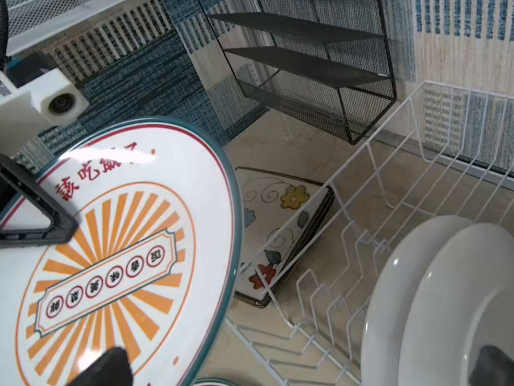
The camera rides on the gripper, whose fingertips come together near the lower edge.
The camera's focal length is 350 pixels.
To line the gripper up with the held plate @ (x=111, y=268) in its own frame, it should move 122 mm to the left and 62 mm down.
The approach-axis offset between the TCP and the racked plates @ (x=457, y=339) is 117 mm.
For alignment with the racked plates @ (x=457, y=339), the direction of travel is right.
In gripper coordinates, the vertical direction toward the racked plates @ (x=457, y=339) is down.
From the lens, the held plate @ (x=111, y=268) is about 222 mm away.
